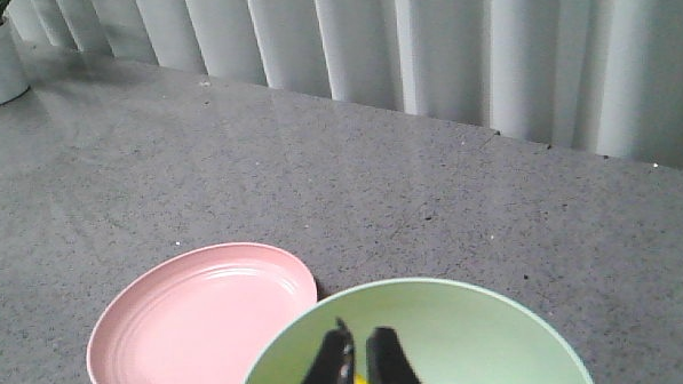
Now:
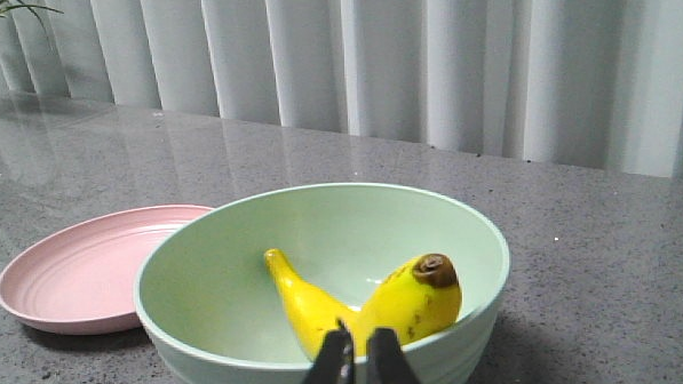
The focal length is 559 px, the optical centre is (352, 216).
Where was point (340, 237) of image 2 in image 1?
[416, 329]
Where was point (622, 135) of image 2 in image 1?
out of view
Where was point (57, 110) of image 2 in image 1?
[104, 77]
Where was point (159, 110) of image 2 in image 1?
[205, 77]
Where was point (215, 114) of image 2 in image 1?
[262, 82]
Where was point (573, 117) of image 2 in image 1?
[658, 110]
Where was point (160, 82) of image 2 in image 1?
[203, 47]
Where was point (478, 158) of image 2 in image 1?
[549, 151]
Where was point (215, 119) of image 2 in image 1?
[263, 90]
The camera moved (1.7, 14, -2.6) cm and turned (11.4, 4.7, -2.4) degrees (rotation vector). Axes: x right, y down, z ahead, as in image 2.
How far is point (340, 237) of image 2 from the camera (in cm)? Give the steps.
Same point in image 1: (416, 329)
Lens distortion: small
Without the rotation = (416, 329) rotated by (-11.4, -4.7, 2.4) degrees = (365, 452)
Parallax in y = 452 - 237 = 215 px
Pixels from centre = 452 - 216 = 236 px
Depth = (focal length * move down - pixels from centre * move ahead) / parallax = (559 * 14 - 236 * (-2.6)) / 215 = (7826 - (-613.6)) / 215 = 8439.6 / 215 = 39.3 cm
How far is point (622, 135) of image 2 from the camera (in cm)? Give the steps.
Same point in image 1: out of view, so can't triangulate
Depth by eye ~ 63.7 cm
